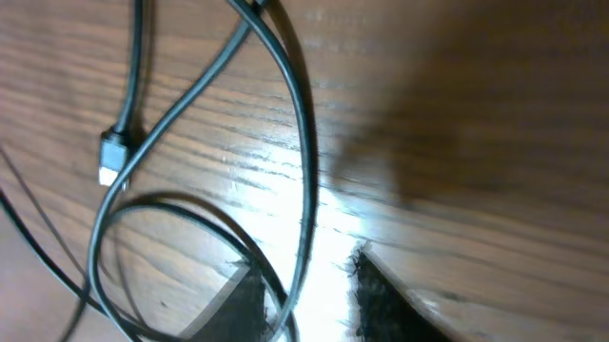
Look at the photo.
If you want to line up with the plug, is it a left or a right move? left
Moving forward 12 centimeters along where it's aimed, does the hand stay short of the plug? nope
